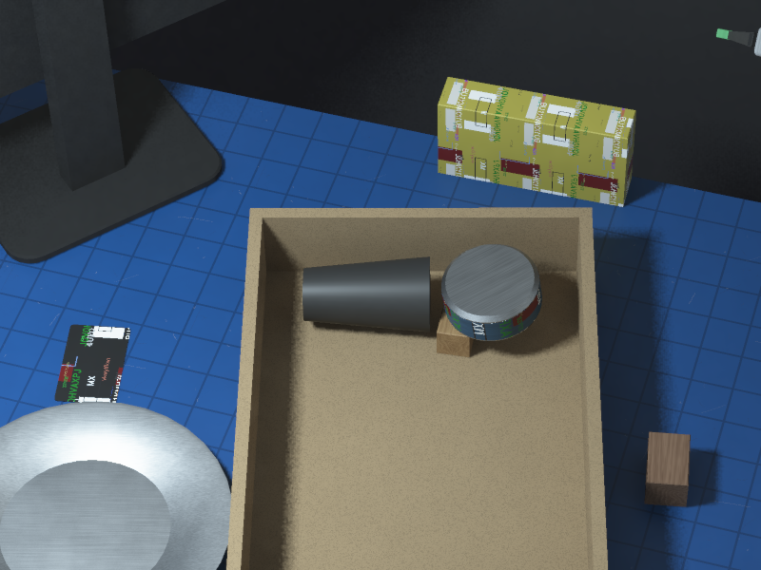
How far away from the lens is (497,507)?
7.457 feet

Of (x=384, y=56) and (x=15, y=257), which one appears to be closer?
(x=15, y=257)

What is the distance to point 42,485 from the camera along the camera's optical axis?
2296mm

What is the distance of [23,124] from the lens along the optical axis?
100.89 inches

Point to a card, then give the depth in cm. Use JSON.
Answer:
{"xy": [92, 364], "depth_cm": 238.4}

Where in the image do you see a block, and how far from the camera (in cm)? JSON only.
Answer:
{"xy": [667, 469], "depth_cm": 225.9}

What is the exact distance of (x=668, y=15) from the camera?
2835 mm

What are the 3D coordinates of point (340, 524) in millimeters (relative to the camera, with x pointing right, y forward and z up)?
(-34, 2265, -199)

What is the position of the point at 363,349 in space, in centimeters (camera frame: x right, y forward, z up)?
(-1.5, 238.7, -5.6)

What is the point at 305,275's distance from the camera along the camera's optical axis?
2.369 meters

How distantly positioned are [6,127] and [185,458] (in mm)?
435

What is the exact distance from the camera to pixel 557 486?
7.499 feet

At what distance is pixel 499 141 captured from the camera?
247.0cm

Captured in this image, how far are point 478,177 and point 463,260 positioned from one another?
17.3 centimetres

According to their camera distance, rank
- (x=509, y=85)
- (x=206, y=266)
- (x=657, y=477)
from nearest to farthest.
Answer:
(x=657, y=477) → (x=206, y=266) → (x=509, y=85)

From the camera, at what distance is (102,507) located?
2.280 m

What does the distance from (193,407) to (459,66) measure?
760 mm

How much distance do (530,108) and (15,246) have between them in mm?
480

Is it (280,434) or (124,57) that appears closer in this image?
(280,434)
